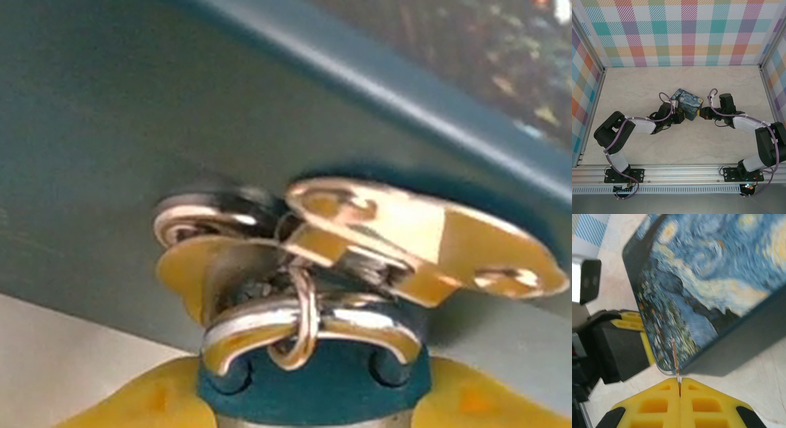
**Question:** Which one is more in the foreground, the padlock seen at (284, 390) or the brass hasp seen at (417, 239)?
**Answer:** The brass hasp

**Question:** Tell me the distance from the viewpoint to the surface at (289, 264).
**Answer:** Approx. 8 cm

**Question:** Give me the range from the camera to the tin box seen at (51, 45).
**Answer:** Approx. 5 cm

